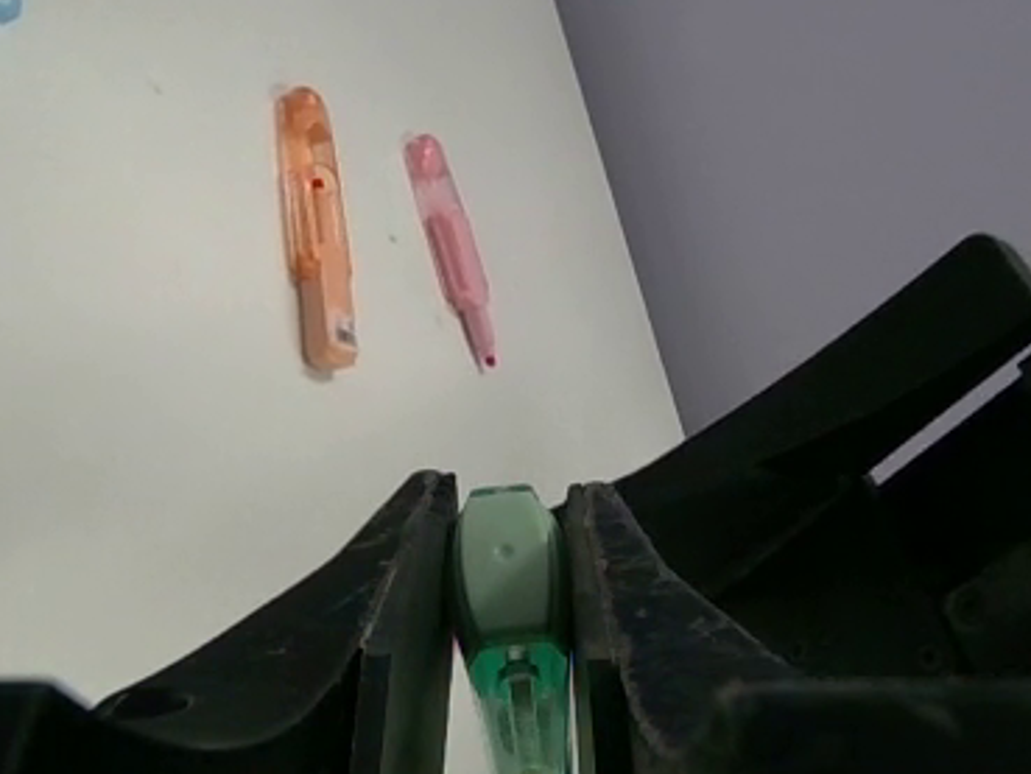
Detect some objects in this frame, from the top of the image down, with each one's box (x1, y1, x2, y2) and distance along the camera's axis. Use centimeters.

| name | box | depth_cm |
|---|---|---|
| orange highlighter | [277, 87, 358, 372] | 42.6 |
| pink highlighter | [405, 134, 497, 372] | 52.7 |

